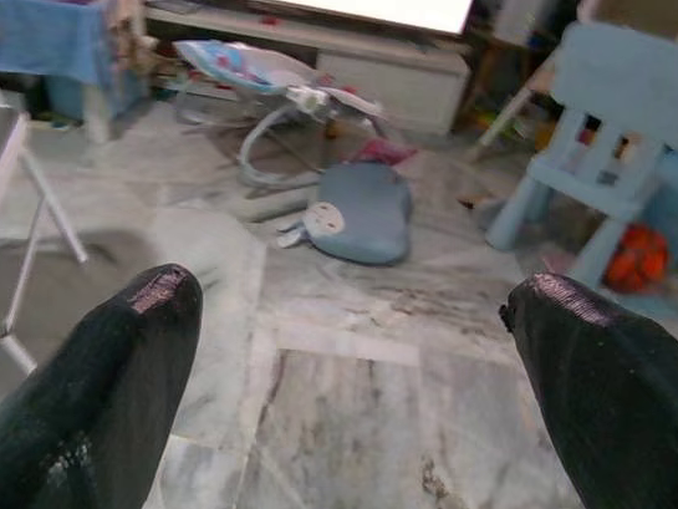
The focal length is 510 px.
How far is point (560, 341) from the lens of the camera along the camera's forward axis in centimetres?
8.4

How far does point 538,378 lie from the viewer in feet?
0.303

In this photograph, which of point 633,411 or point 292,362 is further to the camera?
point 292,362

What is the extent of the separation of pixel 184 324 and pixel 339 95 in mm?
1547

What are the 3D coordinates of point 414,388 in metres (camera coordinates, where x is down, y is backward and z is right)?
(0.286, -1.077, 0.161)

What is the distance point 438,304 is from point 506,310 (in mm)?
1217

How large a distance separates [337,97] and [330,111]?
4.9 centimetres

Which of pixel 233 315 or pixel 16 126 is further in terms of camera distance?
pixel 233 315

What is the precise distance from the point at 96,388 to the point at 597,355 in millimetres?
70

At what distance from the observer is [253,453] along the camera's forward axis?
901mm

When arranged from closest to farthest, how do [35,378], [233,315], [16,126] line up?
[35,378] < [16,126] < [233,315]

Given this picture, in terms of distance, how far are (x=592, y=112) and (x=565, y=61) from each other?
0.139 m

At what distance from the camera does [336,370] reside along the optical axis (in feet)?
3.532

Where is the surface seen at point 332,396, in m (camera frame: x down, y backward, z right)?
(0.290, -1.025, -0.013)

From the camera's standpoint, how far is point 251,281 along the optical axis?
1.239 metres

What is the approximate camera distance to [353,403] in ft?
3.351

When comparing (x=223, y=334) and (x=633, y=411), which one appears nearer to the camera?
(x=633, y=411)

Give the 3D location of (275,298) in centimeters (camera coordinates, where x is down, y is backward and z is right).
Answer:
(10.5, -121.2, -15.4)

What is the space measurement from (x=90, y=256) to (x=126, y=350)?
128.1cm

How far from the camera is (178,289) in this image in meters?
0.087

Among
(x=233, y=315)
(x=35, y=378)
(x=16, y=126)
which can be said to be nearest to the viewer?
(x=35, y=378)

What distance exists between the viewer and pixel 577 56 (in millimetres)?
1209

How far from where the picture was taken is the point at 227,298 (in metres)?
1.184
